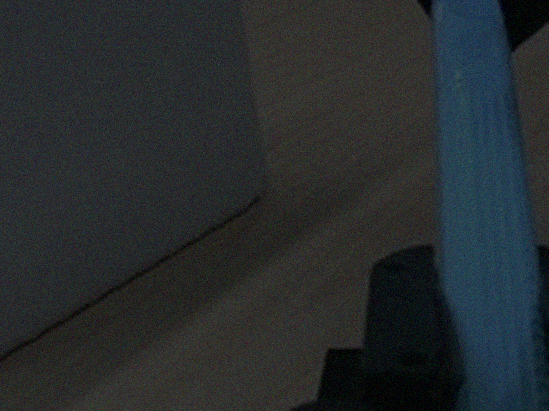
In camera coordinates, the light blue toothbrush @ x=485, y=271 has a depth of 84 millimeters.
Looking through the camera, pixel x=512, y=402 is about 75 millimeters away.
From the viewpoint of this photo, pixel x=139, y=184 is 255 millimeters away.
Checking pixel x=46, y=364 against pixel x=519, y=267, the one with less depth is pixel x=519, y=267.
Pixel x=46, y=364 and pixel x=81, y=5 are 105 millimeters apart.
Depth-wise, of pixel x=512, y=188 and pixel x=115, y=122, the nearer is pixel x=512, y=188.
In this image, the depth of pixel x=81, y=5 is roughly 223 millimeters.
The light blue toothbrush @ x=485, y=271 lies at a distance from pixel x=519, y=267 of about 4 millimeters.
